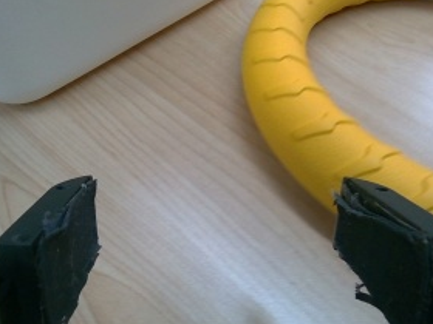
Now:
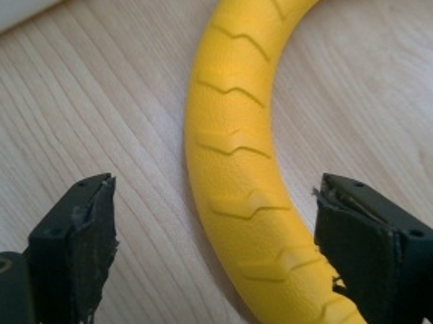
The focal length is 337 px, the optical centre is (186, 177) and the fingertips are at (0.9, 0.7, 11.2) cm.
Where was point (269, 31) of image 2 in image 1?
[296, 26]
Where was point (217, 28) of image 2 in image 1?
[257, 31]
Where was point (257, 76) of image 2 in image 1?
[297, 50]
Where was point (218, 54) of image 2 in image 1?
[265, 42]
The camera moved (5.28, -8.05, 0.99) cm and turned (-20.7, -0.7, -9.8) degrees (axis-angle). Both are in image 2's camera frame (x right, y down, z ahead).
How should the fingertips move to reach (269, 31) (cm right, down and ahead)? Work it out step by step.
Match in image 1: (296, 26)
Lens distortion: small
Without the rotation = (296, 26) rotated by (20.7, 0.7, 9.8) degrees = (374, -128)
Disparity in y = -128 − 31 = -159 px
Pixels from centre = -128 − 177 = -305 px
Depth = (focal length × move down − pixels from centre × move ahead) ÷ disparity = (337 × (-8.05) − (-305) × 0.99) ÷ (-159) = (-2712.85 − (-301.95)) ÷ (-159) = -2410.9 ÷ (-159) = 15.2 cm
Right of the camera = (x − centre x) × depth ÷ focal length = (269 − 186) × 15.2 ÷ 337 = 3.7 cm
Down from the camera = (y − centre y) × depth ÷ focal length = (31 − 177) × 15.2 ÷ 337 = -6.6 cm
From the fingertips = (right, down, depth) − fingertips = (3.7, -6.6, 15.2) − (0.9, 0.7, 11.2) = (2.8, -7.3, 4.0) cm
Between the fingers? no
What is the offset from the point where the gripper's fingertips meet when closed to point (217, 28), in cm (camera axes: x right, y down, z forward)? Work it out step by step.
Match in image 1: (257, 31)
Lens distortion: small
Without the rotation = (257, 31) rotated by (20.7, 0.7, 9.8) degrees = (324, -129)
Disparity in y = -129 − 28 = -157 px
Pixels from centre = -129 − 177 = -306 px
Depth = (focal length × move down − pixels from centre × move ahead) ÷ disparity = (337 × (-8.05) − (-306) × 0.99) ÷ (-157) = (-2712.85 − (-302.94)) ÷ (-157) = -2409.91 ÷ (-157) = 15.3 cm
Right of the camera = (x − centre x) × depth ÷ focal length = (217 − 186) × 15.3 ÷ 337 = 1.4 cm
Down from the camera = (y − centre y) × depth ÷ focal length = (28 − 177) × 15.3 ÷ 337 = -6.8 cm
From the fingertips = (right, down, depth) − fingertips = (1.4, -6.8, 15.3) − (0.9, 0.7, 11.2) = (0.5, -7.5, 4.1) cm
Between the fingers? no
